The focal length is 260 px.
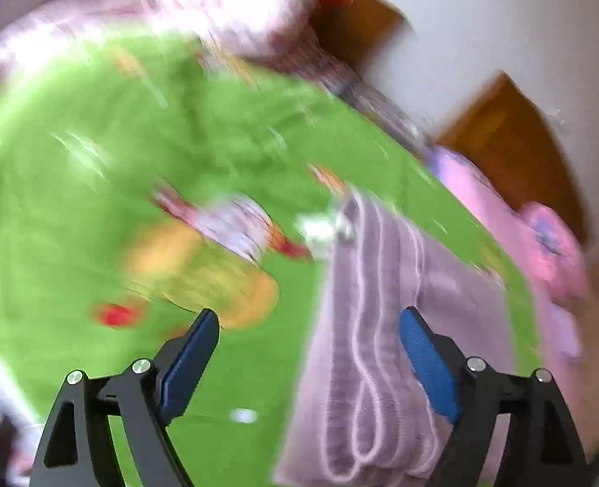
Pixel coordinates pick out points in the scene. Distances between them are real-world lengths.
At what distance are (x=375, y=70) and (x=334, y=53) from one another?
0.238m

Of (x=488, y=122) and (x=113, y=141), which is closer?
(x=113, y=141)

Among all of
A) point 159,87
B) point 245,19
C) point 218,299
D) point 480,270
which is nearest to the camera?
point 218,299

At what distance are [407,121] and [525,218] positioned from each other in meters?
0.994

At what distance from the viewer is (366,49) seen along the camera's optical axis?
1075 mm

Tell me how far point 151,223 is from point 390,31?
1434 mm

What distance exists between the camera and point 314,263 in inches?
8.85

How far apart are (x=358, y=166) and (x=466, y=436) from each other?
339mm

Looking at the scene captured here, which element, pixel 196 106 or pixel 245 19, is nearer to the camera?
pixel 196 106

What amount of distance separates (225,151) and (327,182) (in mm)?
116

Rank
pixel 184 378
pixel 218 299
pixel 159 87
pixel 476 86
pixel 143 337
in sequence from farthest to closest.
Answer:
1. pixel 476 86
2. pixel 159 87
3. pixel 218 299
4. pixel 143 337
5. pixel 184 378

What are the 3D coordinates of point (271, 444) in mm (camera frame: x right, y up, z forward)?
(-20, -131, 137)

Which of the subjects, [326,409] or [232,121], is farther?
[232,121]

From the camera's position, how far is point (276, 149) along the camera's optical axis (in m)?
0.277

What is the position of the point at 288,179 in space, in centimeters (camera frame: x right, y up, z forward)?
(-1.1, 6.5, 26.2)

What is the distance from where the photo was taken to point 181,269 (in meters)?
0.167

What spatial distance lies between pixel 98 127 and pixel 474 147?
5.092ft

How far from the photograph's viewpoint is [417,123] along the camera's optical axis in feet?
4.089

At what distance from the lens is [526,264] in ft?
3.039

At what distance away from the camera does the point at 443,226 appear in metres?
0.385

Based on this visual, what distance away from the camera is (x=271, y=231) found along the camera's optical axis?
0.722 ft

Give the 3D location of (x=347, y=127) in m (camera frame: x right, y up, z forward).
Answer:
(0.075, 0.184, 0.389)

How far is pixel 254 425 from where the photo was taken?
0.139 meters
